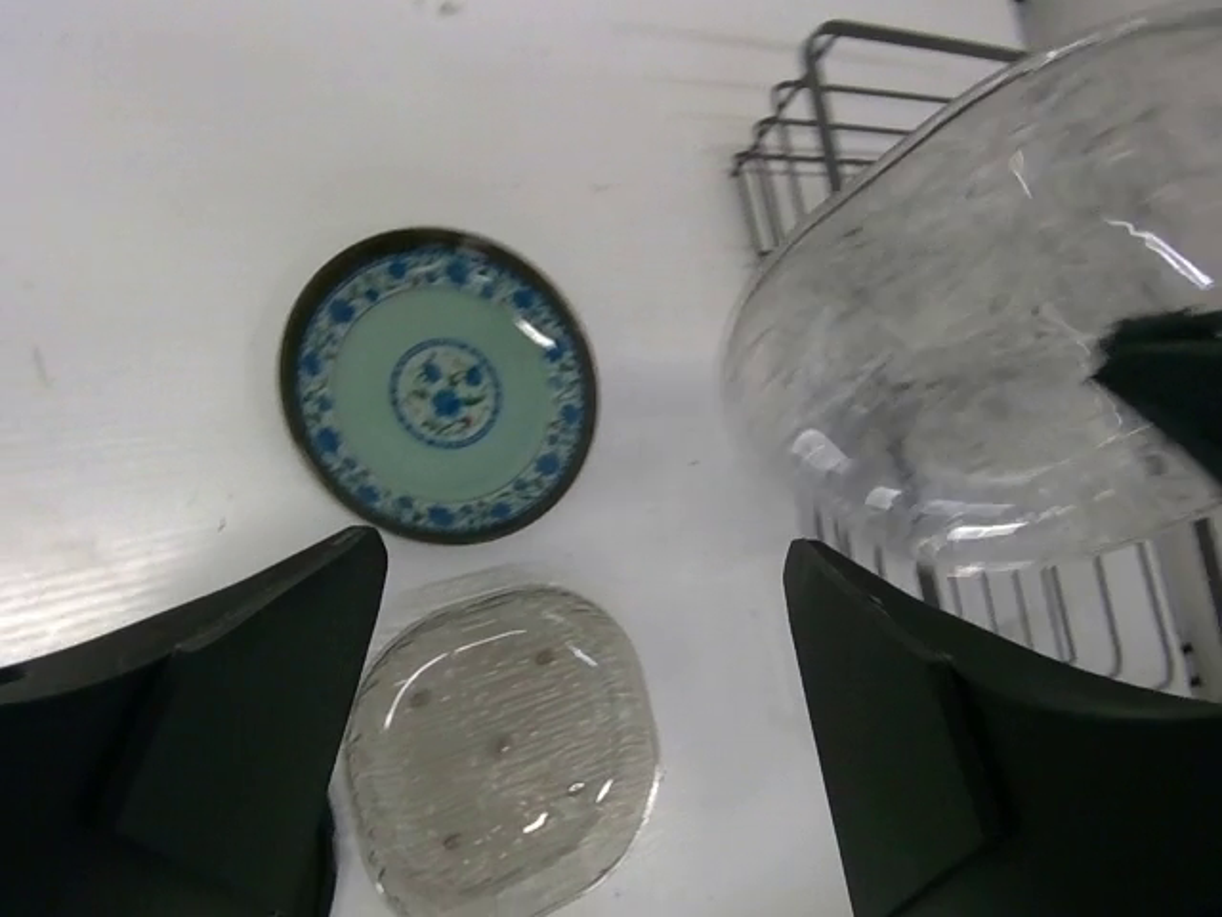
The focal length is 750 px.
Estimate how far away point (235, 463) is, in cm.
31.5
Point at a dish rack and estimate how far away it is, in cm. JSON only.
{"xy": [1131, 616], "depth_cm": 59.3}
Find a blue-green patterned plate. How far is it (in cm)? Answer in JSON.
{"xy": [440, 392], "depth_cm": 35.8}
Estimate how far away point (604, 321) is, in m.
0.41
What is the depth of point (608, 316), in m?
0.41
